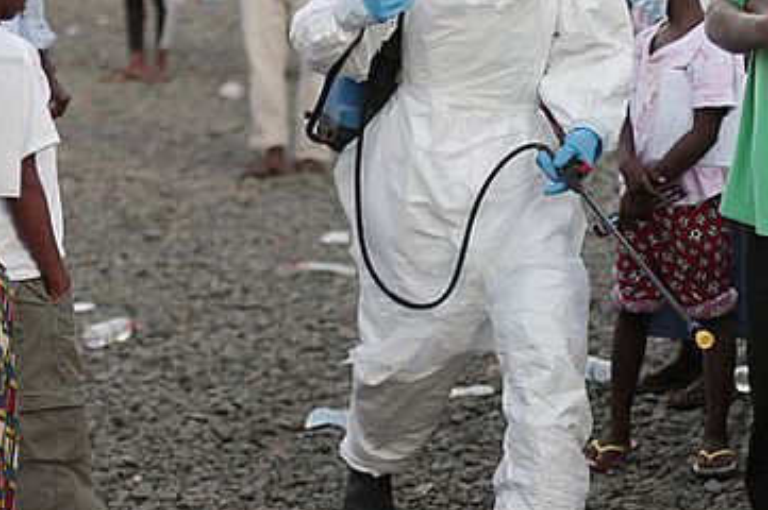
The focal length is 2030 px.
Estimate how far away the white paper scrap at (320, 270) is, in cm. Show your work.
Opposite edges: (294, 266), (355, 272)
Real span ≈ 27.2 cm
Span in the image = sqrt((355 - 294)^2 + (272 - 266)^2) = 61 px
Depth = focal length * real span / span in the image = 2030 * 27.2 / 61 = 905.2 cm
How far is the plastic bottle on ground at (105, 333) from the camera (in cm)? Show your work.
Opposite edges: (81, 339), (134, 326)
Real span ≈ 21.4 cm
Span in the image = sqrt((134 - 81)^2 + (339 - 326)^2) = 55 px
Depth = focal length * real span / span in the image = 2030 * 21.4 / 55 = 789.9 cm
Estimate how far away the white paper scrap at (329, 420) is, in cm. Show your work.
Opposite edges: (304, 420), (349, 417)
Real span ≈ 15.0 cm
Span in the image = sqrt((349 - 304)^2 + (420 - 417)^2) = 45 px
Depth = focal length * real span / span in the image = 2030 * 15.0 / 45 = 676.7 cm
